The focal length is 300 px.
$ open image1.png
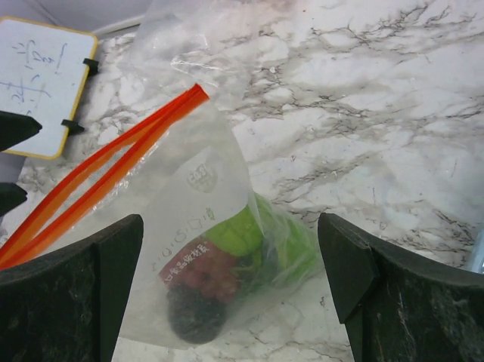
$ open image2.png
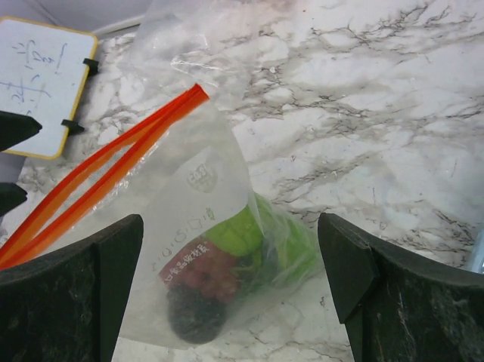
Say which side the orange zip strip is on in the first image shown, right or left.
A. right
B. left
B.
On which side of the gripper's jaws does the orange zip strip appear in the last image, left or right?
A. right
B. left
B.
